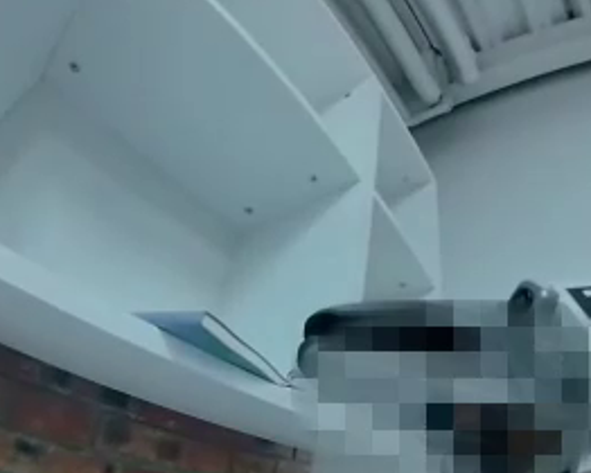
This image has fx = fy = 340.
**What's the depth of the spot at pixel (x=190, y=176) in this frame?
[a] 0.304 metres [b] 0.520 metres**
[b]

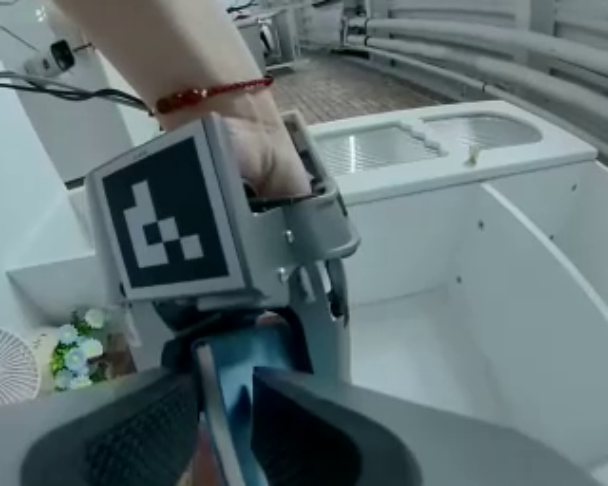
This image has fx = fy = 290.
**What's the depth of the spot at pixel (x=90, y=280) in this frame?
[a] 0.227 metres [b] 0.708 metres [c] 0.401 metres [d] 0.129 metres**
[c]

